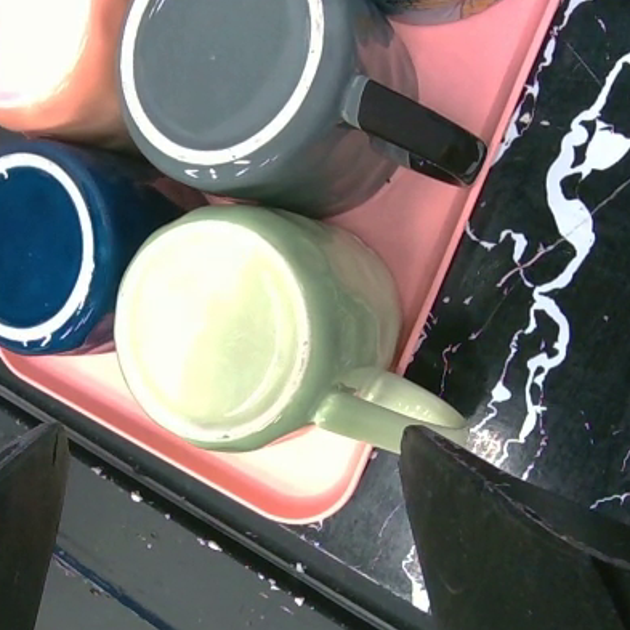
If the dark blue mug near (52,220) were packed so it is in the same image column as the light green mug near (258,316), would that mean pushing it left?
no

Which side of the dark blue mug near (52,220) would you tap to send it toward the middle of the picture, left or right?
left

